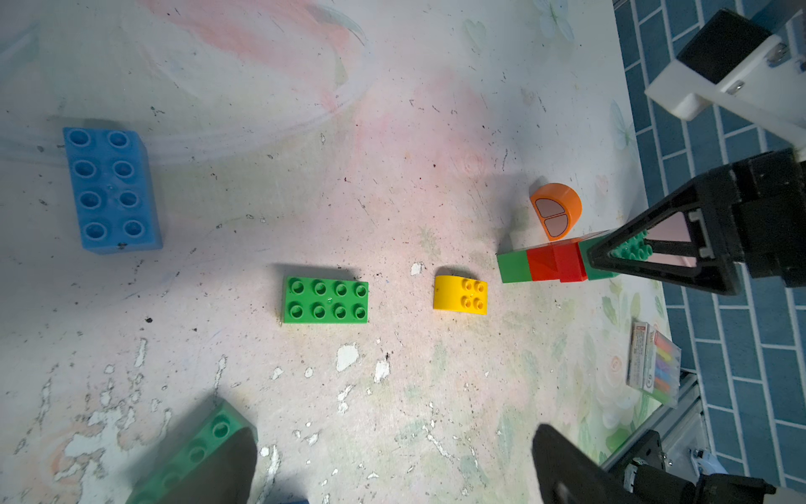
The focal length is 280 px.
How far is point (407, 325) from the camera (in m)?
0.265
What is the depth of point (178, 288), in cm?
18.6
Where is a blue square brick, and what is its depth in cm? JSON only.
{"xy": [107, 158], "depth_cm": 16.0}
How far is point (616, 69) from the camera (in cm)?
51.5
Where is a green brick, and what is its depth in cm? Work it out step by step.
Pixel: (320, 301)
Opposite edges: (284, 300), (367, 300)
Size in pixels = 367 − 284 = 83 px
Physical size ≈ 6.2 cm
Depth = focal length × physical size ÷ size in pixels = 280 × 6.2 ÷ 83 = 20.9 cm
